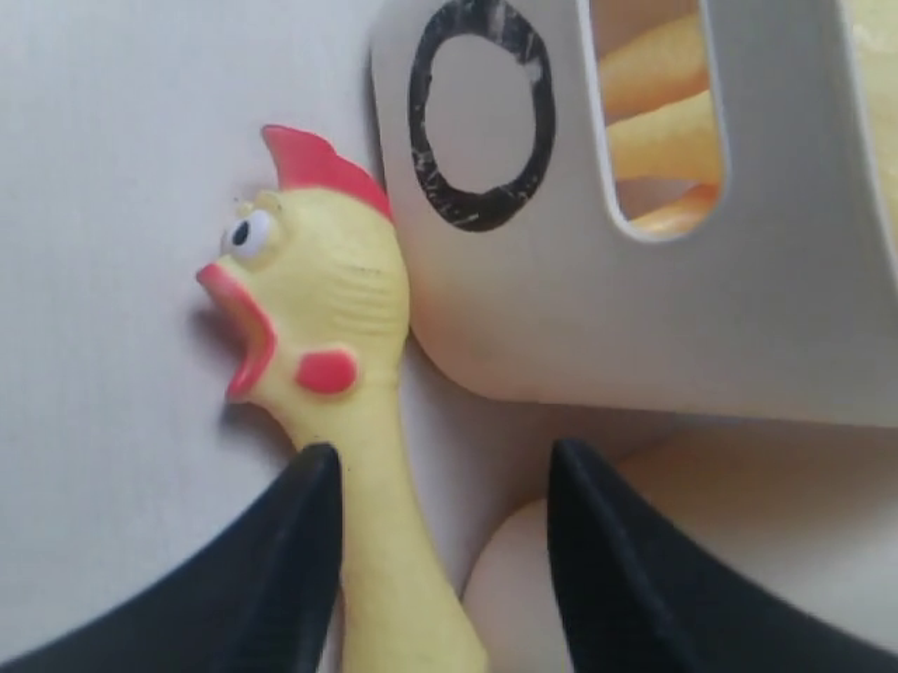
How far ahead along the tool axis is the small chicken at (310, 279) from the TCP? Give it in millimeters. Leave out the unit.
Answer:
70
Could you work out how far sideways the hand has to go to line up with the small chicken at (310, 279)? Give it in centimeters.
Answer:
3.4 left
